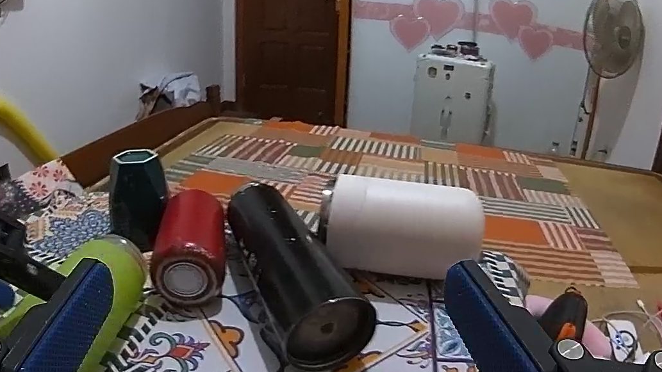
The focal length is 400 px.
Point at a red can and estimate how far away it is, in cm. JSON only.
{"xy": [190, 255], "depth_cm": 27.6}
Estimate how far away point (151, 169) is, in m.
0.368
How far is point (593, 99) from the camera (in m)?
1.507
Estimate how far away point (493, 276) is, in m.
0.318
